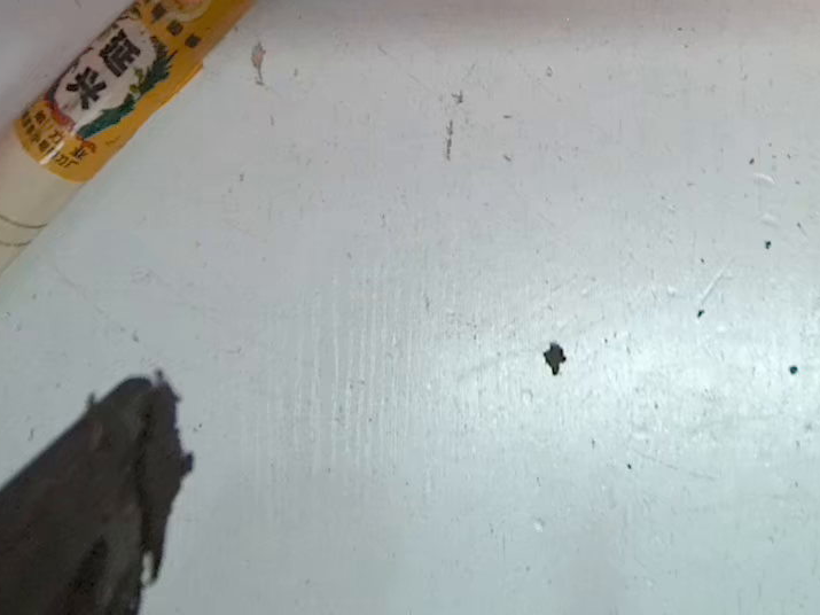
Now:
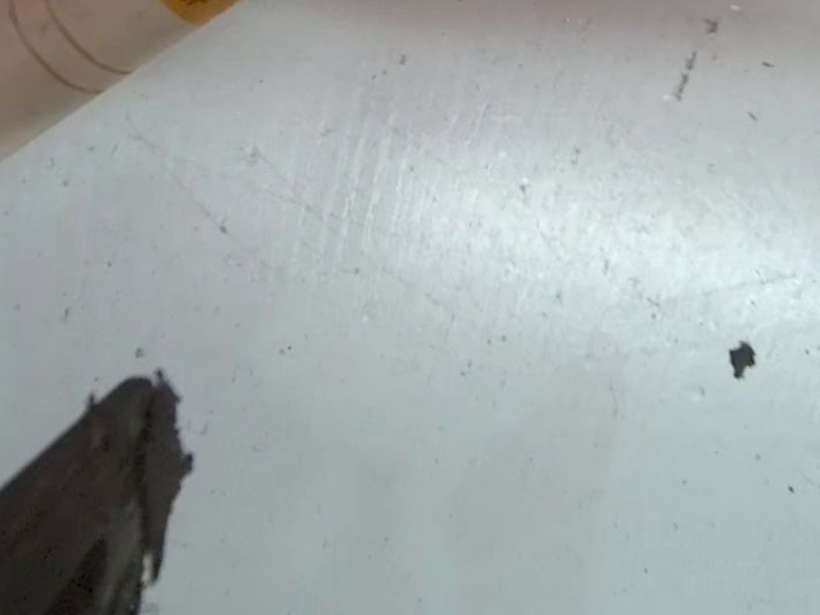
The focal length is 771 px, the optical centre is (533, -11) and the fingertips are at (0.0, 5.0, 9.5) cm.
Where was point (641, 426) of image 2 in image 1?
[489, 434]
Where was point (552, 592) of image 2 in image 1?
[453, 605]
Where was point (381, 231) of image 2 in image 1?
[251, 314]
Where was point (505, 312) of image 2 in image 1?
[358, 359]
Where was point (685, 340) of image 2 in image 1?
[505, 351]
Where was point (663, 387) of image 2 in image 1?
[498, 396]
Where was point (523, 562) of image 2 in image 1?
[423, 581]
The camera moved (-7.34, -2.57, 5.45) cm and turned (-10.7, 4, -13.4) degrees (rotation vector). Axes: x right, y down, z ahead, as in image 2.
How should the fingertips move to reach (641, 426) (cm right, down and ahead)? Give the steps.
In image 1: (489, 434)
Lens distortion: small
With the camera's turn undone = (489, 434) rotated by (10.7, -4, 13.4) degrees = (362, 237)
Shift in x = 362 - 641 = -279 px
Pixels from centre = 362 - 533 = -171 px
Depth = (focal length × move right - pixels from centre × move ahead) / shift = (771 × (-7.34) - (-171) × 5.45) / (-279) = (-5659.14 - (-931.95)) / (-279) = -4727.19 / (-279) = 16.9 cm
Right of the camera ≈ 2.4 cm
Down from the camera ≈ 8.9 cm
Offset = (right, down, depth) - fingertips = (2.4, 8.9, 16.9) - (0.0, 5.0, 9.5) = (2.4, 3.9, 7.4) cm
Would closing now pinch that exact spot? no
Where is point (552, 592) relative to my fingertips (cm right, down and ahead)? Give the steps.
In image 1: (453, 605)
Lens distortion: small
With the camera's turn undone = (453, 605) rotated by (10.7, -4, 13.4) degrees = (299, 369)
Shift in x = 299 - 552 = -253 px
Pixels from centre = 299 - 533 = -234 px
Depth = (focal length × move right - pixels from centre × move ahead) / shift = (771 × (-7.34) - (-234) × 5.45) / (-253) = (-5659.14 - (-1275.3)) / (-253) = -4383.84 / (-253) = 17.3 cm
Right of the camera ≈ 0.4 cm
Down from the camera ≈ 12.7 cm
Offset = (right, down, depth) - fingertips = (0.4, 12.7, 17.3) - (0.0, 5.0, 9.5) = (0.4, 7.7, 7.8) cm
Would closing now pinch that exact spot? no
